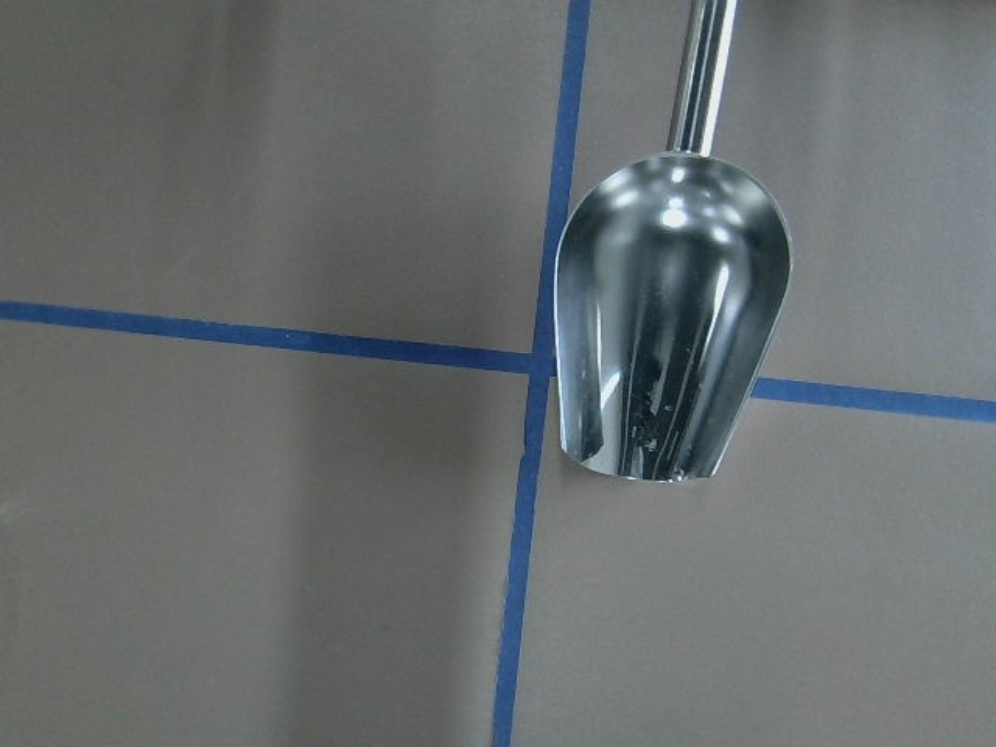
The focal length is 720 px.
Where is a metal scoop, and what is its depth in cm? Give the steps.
Pixel: (676, 252)
Edge pixels: (579, 205), (788, 278)
Size in the image = √((788 − 579)² + (278 − 205)²) = 221 px
Physical size ≈ 9.2 cm
Depth = focal length × physical size ÷ size in the image = 720 × 9.2 ÷ 221 = 30.0 cm
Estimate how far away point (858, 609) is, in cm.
34.0
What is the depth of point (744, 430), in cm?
34.3
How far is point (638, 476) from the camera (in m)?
0.334
